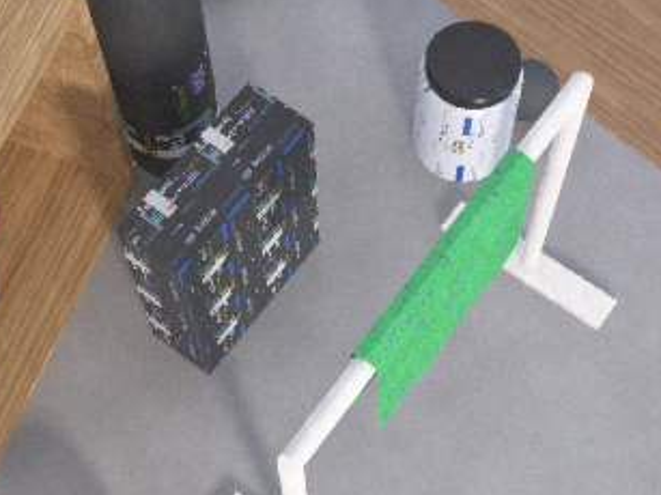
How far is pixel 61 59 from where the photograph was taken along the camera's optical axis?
104.8 centimetres

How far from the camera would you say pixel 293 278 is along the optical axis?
1.189 metres

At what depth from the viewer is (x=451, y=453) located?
44.28 inches

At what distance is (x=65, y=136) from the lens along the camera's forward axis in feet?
3.871

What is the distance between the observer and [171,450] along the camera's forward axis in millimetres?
1128

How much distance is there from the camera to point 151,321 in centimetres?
113.4

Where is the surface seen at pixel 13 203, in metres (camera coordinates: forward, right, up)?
(1.210, -0.281, 0.039)

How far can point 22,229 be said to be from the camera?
1199 mm

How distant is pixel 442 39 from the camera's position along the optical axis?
1.121m

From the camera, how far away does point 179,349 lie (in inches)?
45.18

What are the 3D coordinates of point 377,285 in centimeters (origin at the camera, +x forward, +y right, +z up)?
(118.6, 4.1, -3.2)

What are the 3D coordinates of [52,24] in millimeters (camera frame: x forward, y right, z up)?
(949, -194, 156)
